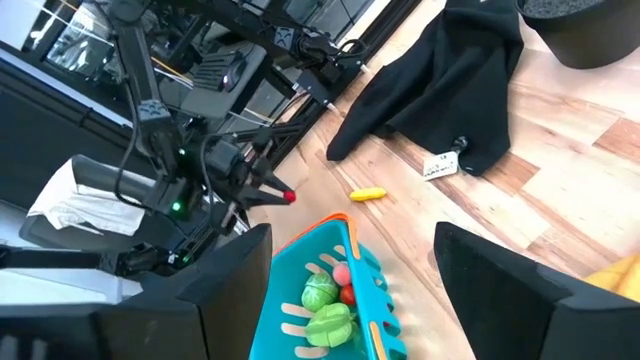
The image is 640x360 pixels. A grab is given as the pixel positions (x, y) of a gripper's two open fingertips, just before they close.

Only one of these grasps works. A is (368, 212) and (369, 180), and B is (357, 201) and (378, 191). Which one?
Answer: A

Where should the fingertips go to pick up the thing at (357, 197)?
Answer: [[368, 206], [370, 186]]

